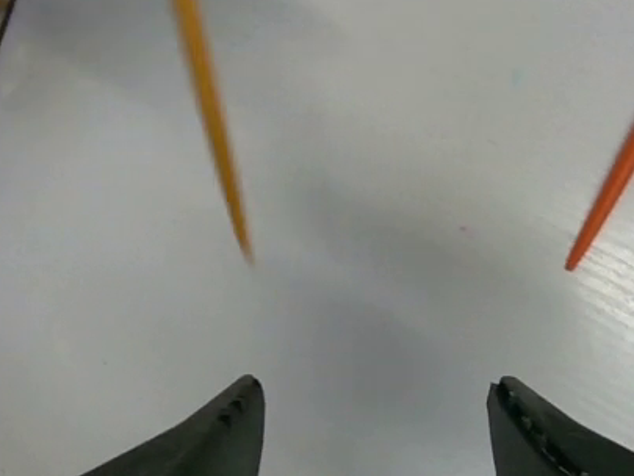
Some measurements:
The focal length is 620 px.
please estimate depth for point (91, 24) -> Approximately 13.0 inches.
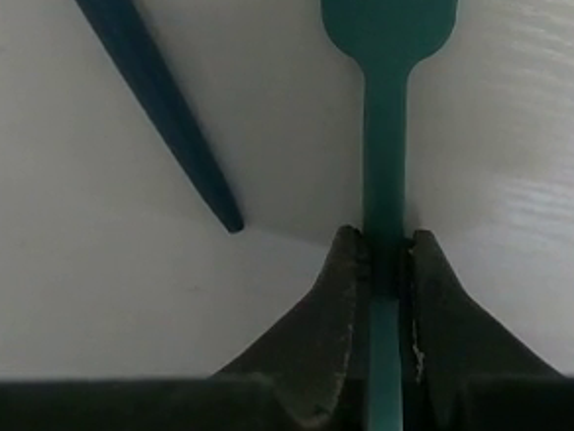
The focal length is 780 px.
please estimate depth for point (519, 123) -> Approximately 5.4 inches.
